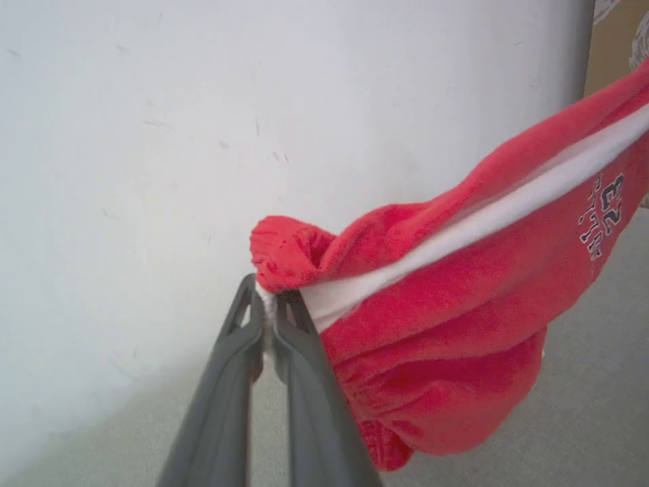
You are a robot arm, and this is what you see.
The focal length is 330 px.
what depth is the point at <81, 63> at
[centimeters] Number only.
38.5

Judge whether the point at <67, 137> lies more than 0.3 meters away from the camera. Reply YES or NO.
YES.

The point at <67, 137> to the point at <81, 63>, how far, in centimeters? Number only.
9.4

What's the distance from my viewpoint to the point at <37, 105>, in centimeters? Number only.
37.1

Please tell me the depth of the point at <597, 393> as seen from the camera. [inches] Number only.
12.0

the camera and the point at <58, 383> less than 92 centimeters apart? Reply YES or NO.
YES.

